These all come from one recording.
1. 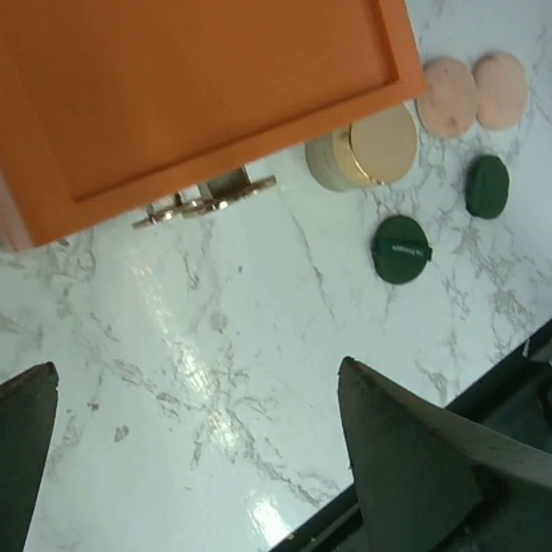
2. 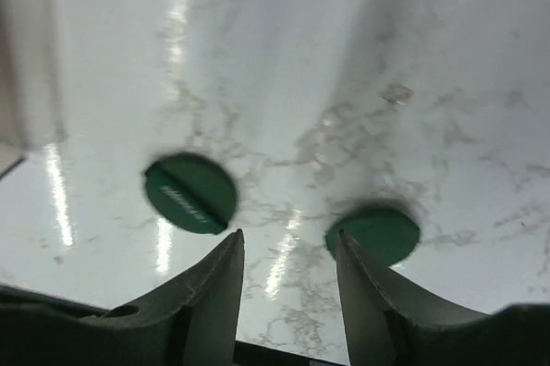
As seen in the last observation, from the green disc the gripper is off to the right.
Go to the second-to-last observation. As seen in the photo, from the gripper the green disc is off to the right.
